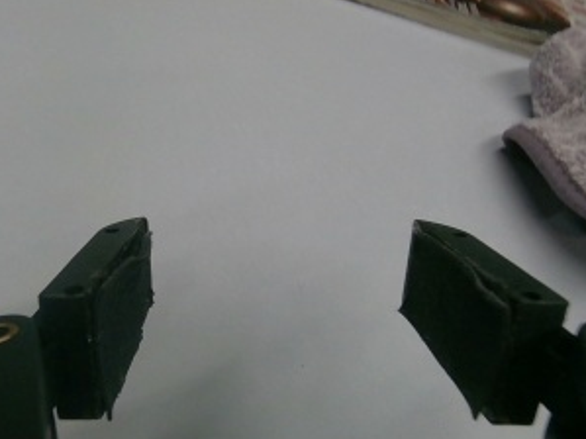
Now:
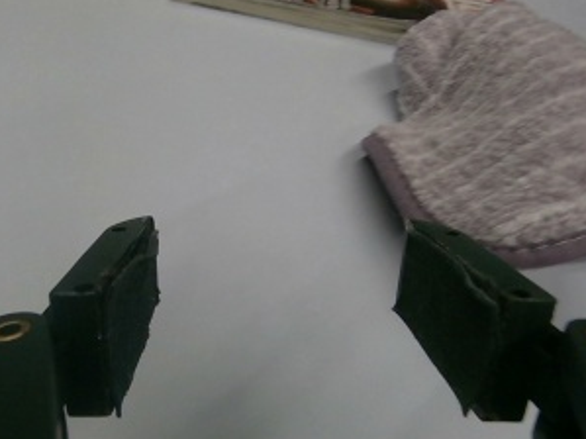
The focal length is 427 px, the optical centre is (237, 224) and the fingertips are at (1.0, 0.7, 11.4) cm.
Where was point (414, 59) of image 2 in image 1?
[556, 65]
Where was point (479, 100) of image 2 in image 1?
out of view
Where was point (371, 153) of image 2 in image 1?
[518, 142]
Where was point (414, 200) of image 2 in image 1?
[573, 184]
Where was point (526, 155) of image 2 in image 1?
out of view
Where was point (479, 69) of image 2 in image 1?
out of view
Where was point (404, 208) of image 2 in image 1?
[561, 191]
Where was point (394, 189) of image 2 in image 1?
[550, 174]
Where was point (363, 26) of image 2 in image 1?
[493, 33]
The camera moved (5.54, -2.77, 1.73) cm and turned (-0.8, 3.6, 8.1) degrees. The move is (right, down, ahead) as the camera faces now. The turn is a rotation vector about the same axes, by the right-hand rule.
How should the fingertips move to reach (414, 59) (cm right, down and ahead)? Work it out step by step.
Match in image 1: (556, 65)
Lens distortion: small
With the camera's turn undone = (556, 65) rotated by (0.8, -3.6, -8.1) degrees = (493, 25)
Parallax in x = 493 - 414 = 79 px
Pixels from centre = 493 - 237 = 256 px
Depth = (focal length * move right - pixels from centre * move ahead) / parallax = (427 * 5.54 - 256 * 1.73) / 79 = (2365.58 - 442.88) / 79 = 1922.7 / 79 = 24.3 cm
Right of the camera = (x - centre x) * depth / focal length = (414 - 237) * 24.3 / 427 = 10.1 cm
Down from the camera = (y - centre y) * depth / focal length = (59 - 224) * 24.3 / 427 = -9.4 cm
From the fingertips = (right, down, depth) - fingertips = (10.1, -9.4, 24.3) - (1.0, 0.7, 11.4) = (9.1, -10.1, 12.9) cm
Between the fingers? no
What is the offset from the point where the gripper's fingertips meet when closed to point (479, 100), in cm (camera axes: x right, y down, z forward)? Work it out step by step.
Match in image 1: out of view, so can't triangulate
Depth by eye ≈ 19.9 cm
Right of the camera = (x - centre x) * depth / focal length = (479 - 237) * 19.9 / 427 = 11.3 cm
Down from the camera = (y - centre y) * depth / focal length = (100 - 224) * 19.9 / 427 = -5.8 cm
From the fingertips = (right, down, depth) - fingertips = (11.3, -5.8, 19.9) - (1.0, 0.7, 11.4) = (10.3, -6.5, 8.5) cm
Between the fingers? no
